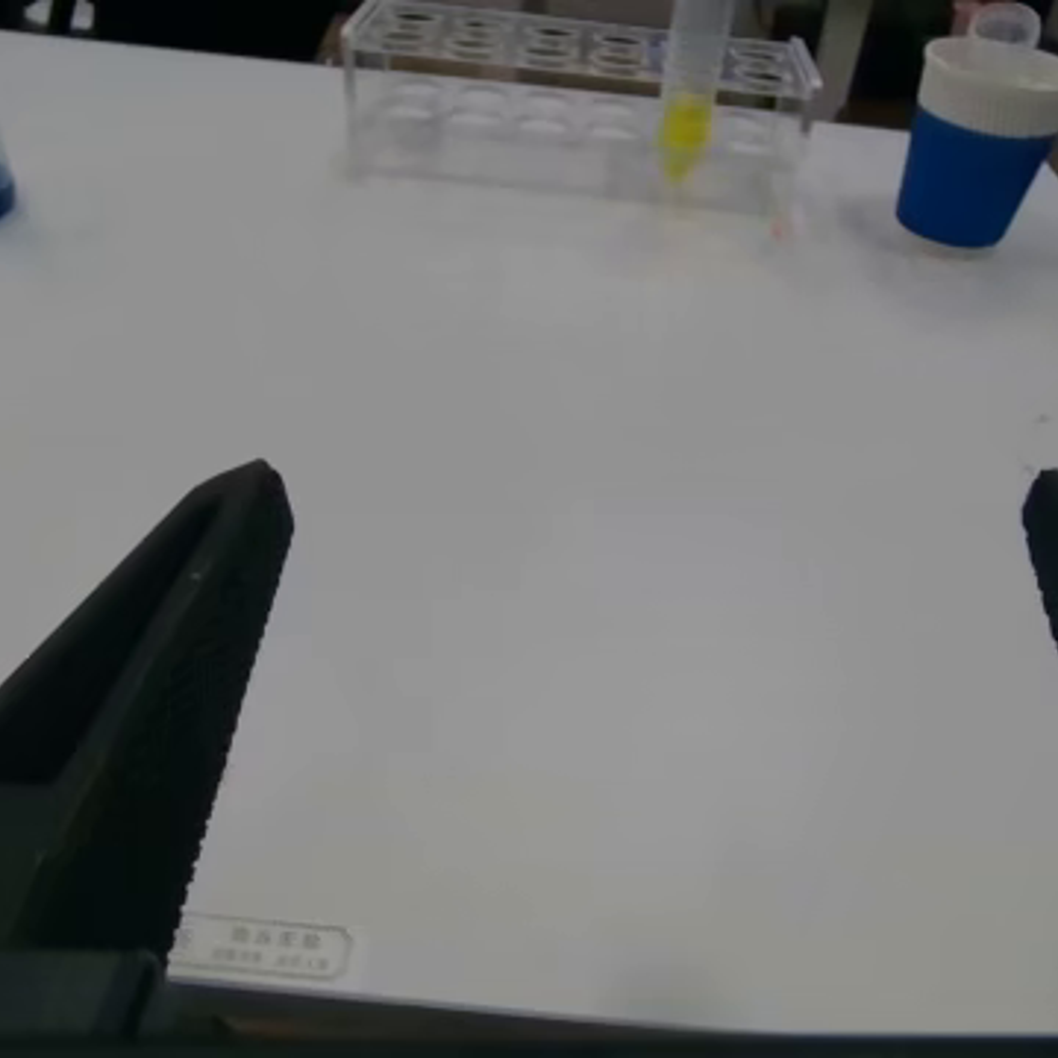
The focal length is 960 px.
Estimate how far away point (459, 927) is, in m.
0.223
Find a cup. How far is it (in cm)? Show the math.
Position in the image: (1000, 89)
Opposite edges: (913, 132), (1043, 157)
Span in the image = √((1043 − 913)² + (157 − 132)²) = 132 px
Actual span ≈ 6.3 cm
Distance = focal length × actual span ÷ span in the image = 960 × 6.3 ÷ 132 = 45.8 cm
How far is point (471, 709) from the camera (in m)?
0.269
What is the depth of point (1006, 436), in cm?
38.8
